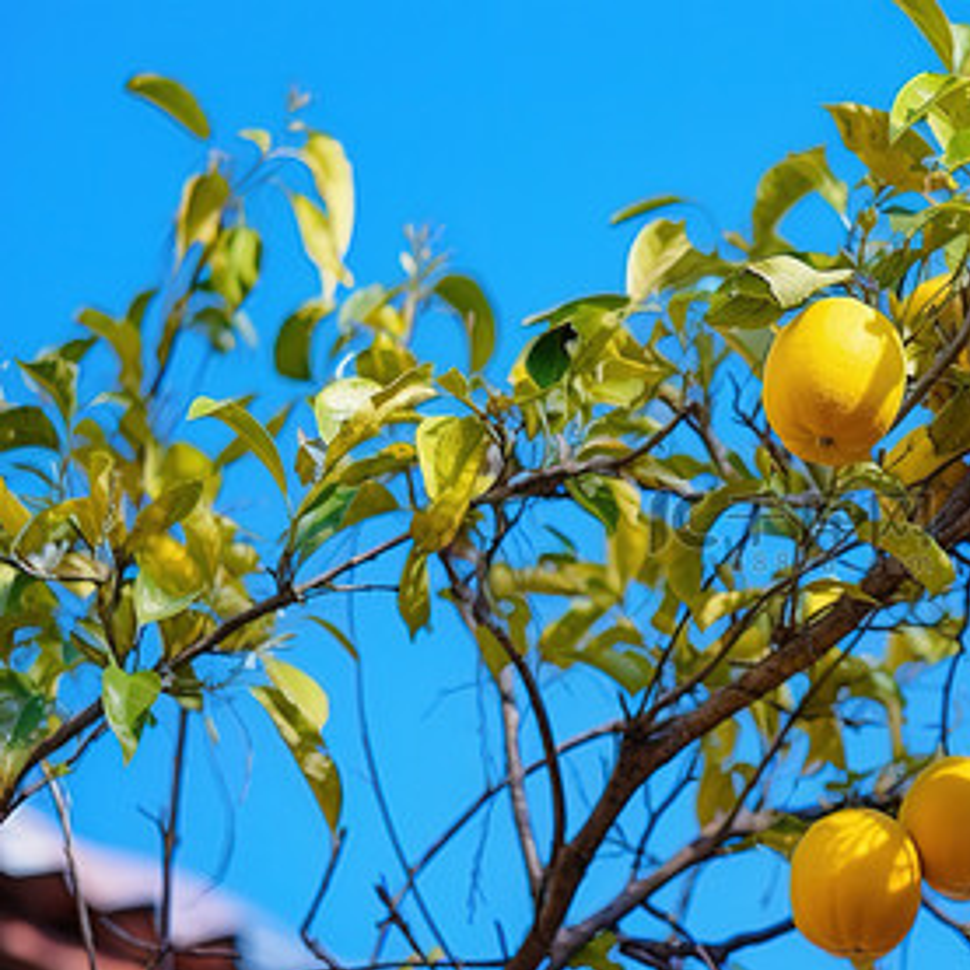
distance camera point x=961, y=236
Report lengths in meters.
1.27 m

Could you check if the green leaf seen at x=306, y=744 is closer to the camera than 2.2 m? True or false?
true

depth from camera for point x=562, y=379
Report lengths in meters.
1.38 m

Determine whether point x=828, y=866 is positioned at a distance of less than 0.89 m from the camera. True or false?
false

